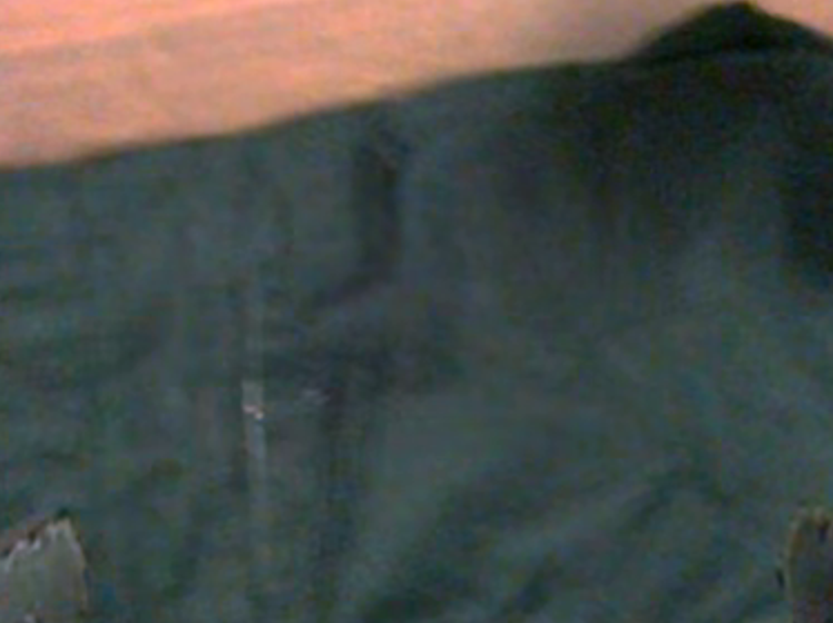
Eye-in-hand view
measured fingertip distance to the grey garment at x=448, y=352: 23 cm
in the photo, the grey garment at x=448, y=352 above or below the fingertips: above
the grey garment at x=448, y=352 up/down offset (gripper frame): down: 9 cm
